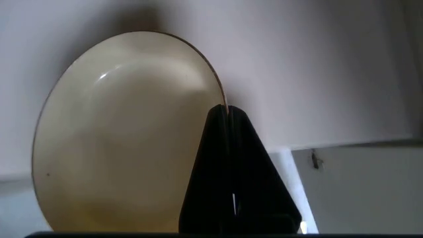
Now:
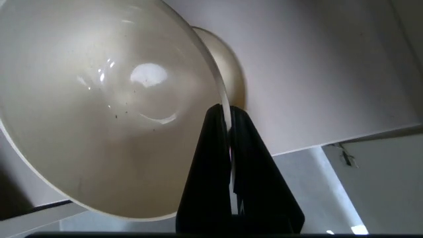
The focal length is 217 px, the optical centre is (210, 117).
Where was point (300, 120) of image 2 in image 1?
[290, 117]
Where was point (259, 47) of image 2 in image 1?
[255, 24]
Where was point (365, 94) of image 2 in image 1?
[364, 97]
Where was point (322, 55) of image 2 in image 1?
[324, 46]
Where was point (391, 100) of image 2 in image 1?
[390, 108]
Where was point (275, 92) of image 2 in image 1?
[267, 80]
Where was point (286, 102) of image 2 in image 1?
[277, 94]
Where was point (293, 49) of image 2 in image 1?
[294, 33]
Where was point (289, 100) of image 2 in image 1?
[281, 91]
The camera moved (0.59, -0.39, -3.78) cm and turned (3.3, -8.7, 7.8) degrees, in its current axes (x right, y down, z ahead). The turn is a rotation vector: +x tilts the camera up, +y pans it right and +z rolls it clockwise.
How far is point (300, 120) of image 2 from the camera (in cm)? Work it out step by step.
Match in image 1: (290, 117)
Lens distortion: small
Without the rotation = (290, 117) rotated by (-3.3, 8.7, -7.8) degrees = (330, 116)
Disparity in x = 330 − 300 = 30 px
Pixels from centre = 330 − 210 = 120 px
Depth = (focal length × move right − pixels from centre × move ahead) / disparity = (217 × 0.59 − 120 × (-3.78)) / 30 = (128.03 − (-453.6)) / 30 = 581.63 / 30 = 19.4 cm
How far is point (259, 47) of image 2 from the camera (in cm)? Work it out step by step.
Match in image 1: (255, 24)
Lens distortion: small
Without the rotation = (255, 24) rotated by (-3.3, 8.7, -7.8) degrees = (276, 28)
Disparity in y = 28 − 47 = -19 px
Pixels from centre = 28 − 117 = -89 px
Depth = (focal length × move down − pixels from centre × move ahead) / disparity = (217 × (-0.39) − (-89) × (-3.78)) / (-19) = (-84.63 − 336.42) / (-19) = -421.05 / (-19) = 22.2 cm
